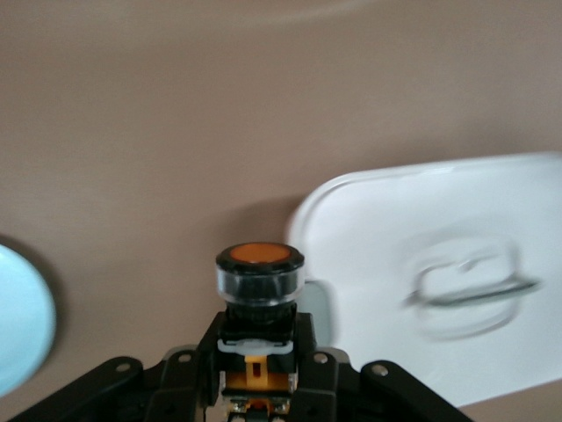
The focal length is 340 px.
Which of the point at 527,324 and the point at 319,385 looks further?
the point at 527,324

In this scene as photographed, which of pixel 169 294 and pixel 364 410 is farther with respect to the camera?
pixel 169 294

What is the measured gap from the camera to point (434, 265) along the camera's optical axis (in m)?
0.315

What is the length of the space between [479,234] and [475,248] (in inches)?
0.55

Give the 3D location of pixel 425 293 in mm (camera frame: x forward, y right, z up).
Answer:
(314, 131, -73)

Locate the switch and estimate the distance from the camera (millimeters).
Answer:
(259,274), 124 millimeters

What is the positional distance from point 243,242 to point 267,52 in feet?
0.780

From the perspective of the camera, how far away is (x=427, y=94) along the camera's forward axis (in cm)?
46.8

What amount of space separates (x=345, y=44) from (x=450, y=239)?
0.284m

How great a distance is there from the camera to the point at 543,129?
51.2 centimetres

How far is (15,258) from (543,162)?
0.561 metres

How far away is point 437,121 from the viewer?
474mm

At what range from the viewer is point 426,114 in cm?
47.0

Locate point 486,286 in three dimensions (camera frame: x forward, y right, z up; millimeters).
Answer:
(327, 197, -69)

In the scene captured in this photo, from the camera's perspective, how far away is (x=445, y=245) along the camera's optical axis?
317 millimetres

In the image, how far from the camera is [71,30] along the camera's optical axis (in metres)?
0.375

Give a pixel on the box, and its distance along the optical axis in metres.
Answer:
(439,255), 0.315 metres

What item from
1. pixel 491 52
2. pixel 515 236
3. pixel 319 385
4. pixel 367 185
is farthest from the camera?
pixel 491 52

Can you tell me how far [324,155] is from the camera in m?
0.443
